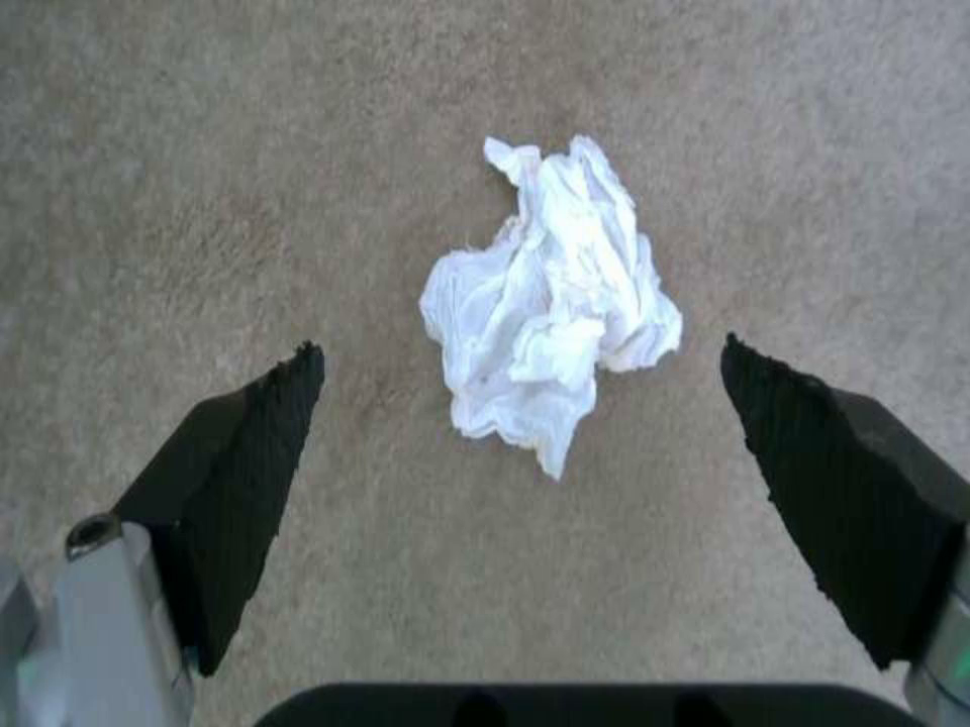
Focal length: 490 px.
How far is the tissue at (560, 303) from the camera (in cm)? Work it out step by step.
Physical size: about 9.9 cm
Opposite edges: (444, 255), (674, 351)
Apparent size = sqrt((674 - 444)^2 + (351 - 255)^2) = 249 px
Distance = focal length * physical size / apparent size = 490 * 9.9 / 249 = 19.5 cm
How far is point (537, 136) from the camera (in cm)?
21.6
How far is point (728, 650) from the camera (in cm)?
21.1
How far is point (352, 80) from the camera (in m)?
0.223
